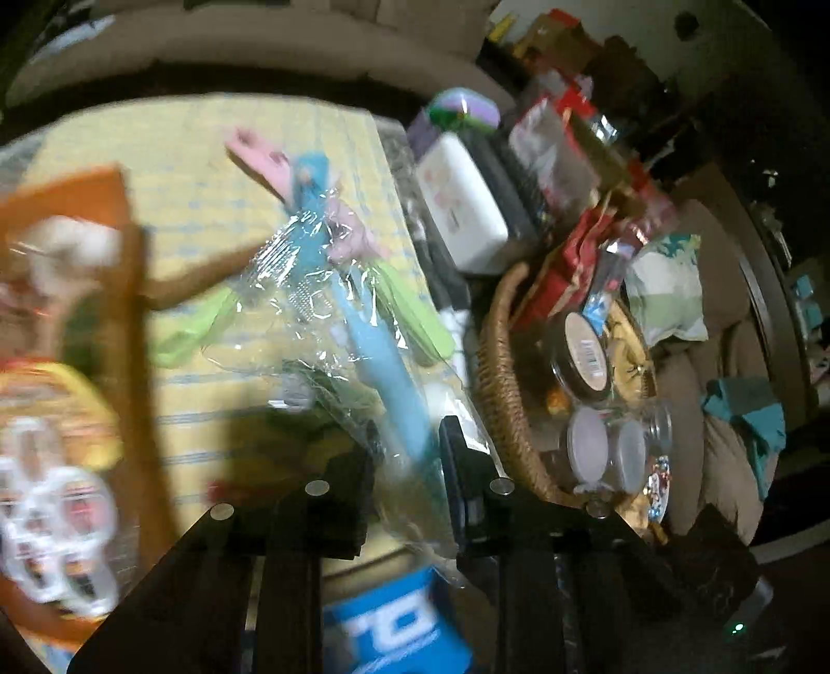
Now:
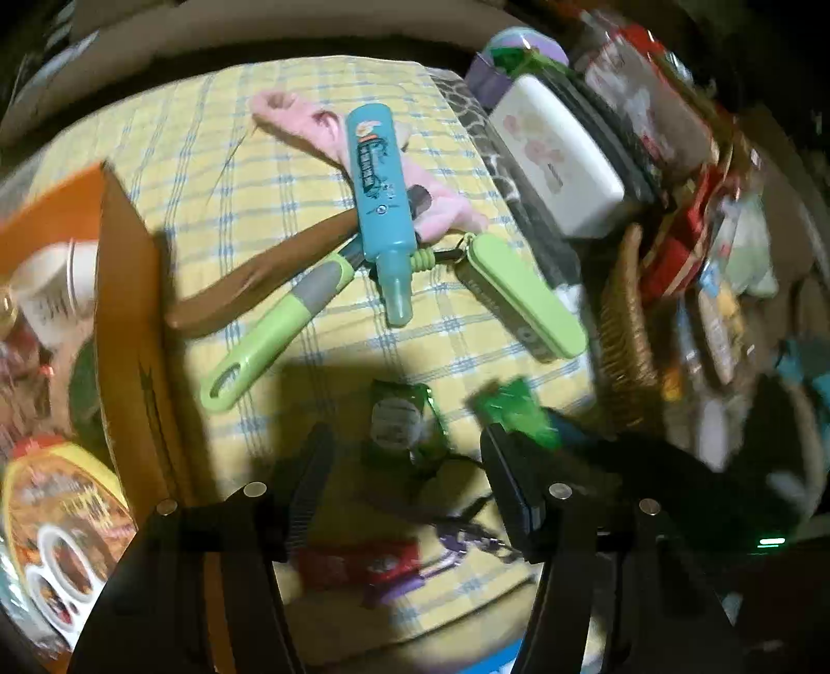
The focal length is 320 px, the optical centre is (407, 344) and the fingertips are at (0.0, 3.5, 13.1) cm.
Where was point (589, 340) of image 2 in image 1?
[469, 354]
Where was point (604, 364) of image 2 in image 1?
[478, 372]
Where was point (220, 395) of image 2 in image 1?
[168, 351]
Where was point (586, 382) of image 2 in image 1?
[460, 386]
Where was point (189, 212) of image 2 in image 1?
[166, 217]
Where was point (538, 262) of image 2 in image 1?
[430, 289]
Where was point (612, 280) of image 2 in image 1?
[492, 305]
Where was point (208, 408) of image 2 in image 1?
[157, 360]
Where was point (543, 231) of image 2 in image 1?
[441, 266]
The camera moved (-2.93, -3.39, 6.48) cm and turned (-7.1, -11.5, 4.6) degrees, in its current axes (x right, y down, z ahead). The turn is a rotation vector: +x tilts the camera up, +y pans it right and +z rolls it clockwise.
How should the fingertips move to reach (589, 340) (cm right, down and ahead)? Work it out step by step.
Match in image 1: (469, 354)
Lens distortion: too large to triangulate
Depth: about 24.2 cm
Right of the camera: about 15.5 cm
Down from the camera: about -0.3 cm
Offset = (right, down, depth) - fingertips = (15.5, -0.3, 24.2) - (0.0, 3.5, 13.1) = (15.5, -3.8, 11.1) cm
Between the fingers? no
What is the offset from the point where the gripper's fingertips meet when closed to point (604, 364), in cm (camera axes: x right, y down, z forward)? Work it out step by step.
Match in image 1: (478, 372)
Lens distortion: too large to triangulate
Depth: about 22.8 cm
Right of the camera: about 16.2 cm
Down from the camera: about 1.6 cm
Offset = (right, down, depth) - fingertips = (16.2, 1.6, 22.8) - (0.0, 3.5, 13.1) = (16.2, -1.9, 9.7) cm
Between the fingers? no
